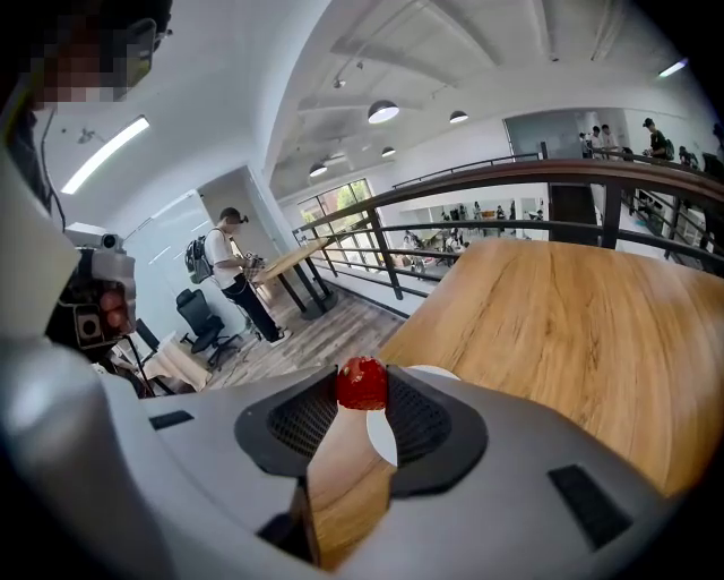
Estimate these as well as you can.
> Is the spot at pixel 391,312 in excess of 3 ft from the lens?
yep
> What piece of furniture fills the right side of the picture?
A wooden table
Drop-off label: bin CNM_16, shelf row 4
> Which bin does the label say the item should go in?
CNM_16
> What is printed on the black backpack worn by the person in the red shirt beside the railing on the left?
The person on the left with the backpack is wearing a white shirt, not a red one.
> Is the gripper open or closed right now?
The gripper is partly closed, with its two jaws on either side of a red object.
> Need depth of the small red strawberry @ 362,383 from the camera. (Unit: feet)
roughly 0.3 ft
